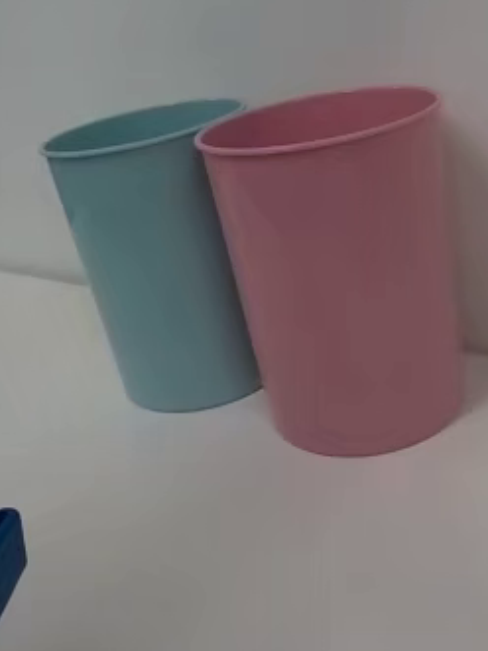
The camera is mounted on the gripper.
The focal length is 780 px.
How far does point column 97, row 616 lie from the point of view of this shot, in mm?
The depth is 446 mm.
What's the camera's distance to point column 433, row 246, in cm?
The depth is 49 cm.
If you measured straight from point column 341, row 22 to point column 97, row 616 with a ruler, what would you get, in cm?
It's about 44 cm.
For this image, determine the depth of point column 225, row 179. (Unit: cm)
Its depth is about 47 cm.
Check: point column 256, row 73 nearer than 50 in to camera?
Yep.
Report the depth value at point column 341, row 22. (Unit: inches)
Its depth is about 22 in.
